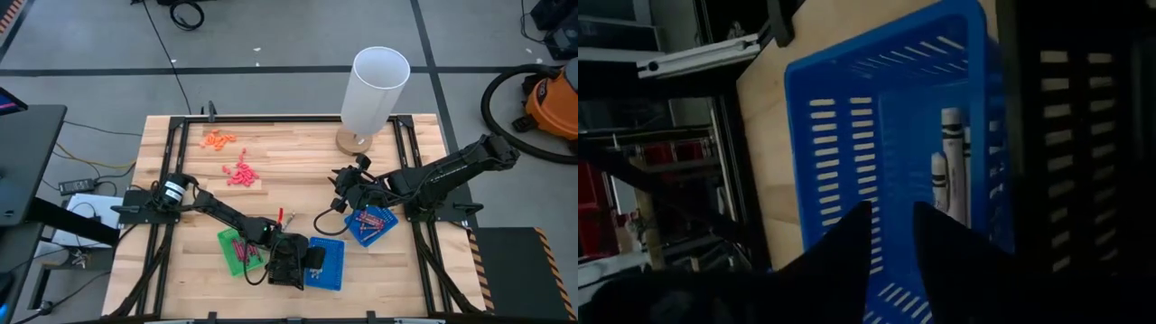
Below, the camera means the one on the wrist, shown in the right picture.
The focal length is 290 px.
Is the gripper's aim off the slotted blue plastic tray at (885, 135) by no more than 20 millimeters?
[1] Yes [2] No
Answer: [1]
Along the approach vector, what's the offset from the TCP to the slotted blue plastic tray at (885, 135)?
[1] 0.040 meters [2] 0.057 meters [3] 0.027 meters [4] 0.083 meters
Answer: [4]
